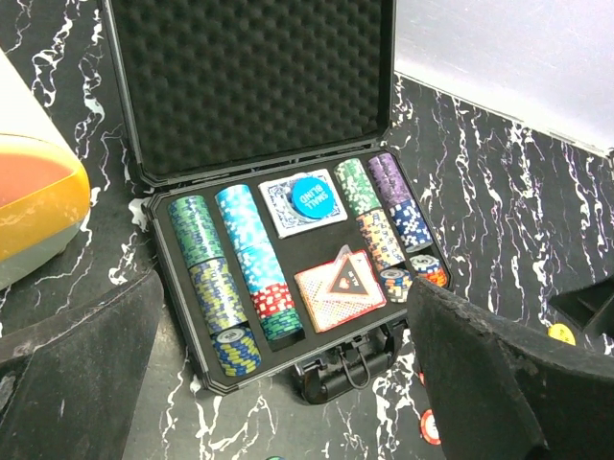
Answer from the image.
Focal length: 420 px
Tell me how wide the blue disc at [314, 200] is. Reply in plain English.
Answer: To grasp the blue disc at [314, 200], the gripper must open about 1.9 in.
